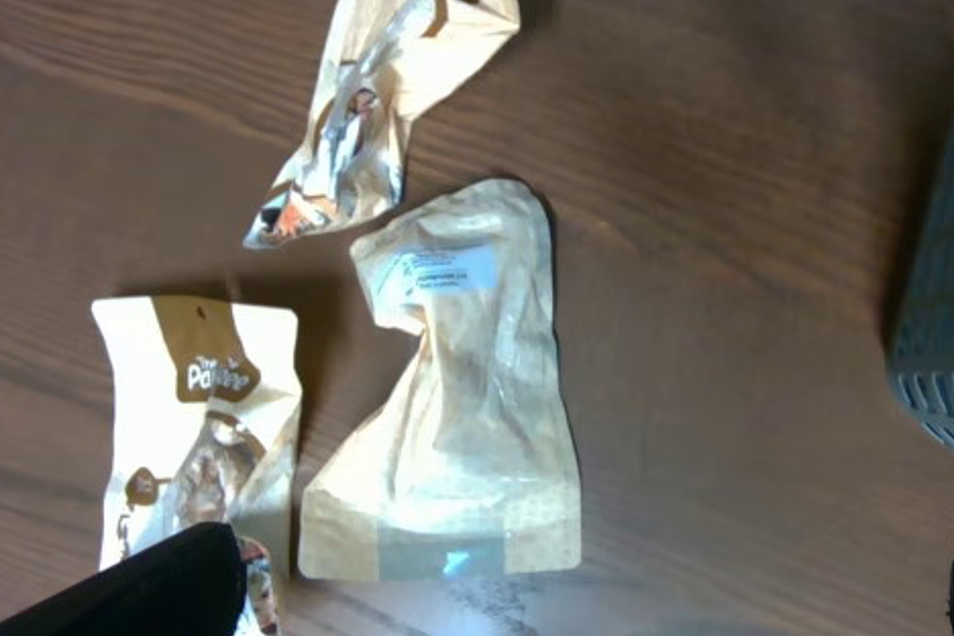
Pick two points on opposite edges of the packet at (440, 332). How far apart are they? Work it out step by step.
Physical size ≈ 21.2 cm
Edges: (440, 198), (440, 577)
Apparent size = 577 - 198 = 379 px
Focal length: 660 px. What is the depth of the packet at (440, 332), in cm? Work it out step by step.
Distance from the camera = focal length * physical size / apparent size = 660 * 21.2 / 379 = 36.9 cm
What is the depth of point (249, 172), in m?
0.414
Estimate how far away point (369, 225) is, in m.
0.406
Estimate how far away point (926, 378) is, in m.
0.303
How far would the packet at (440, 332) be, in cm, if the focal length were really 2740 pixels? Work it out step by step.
Distance from the camera = focal length * physical size / apparent size = 2740 * 21.2 / 379 = 153.3 cm
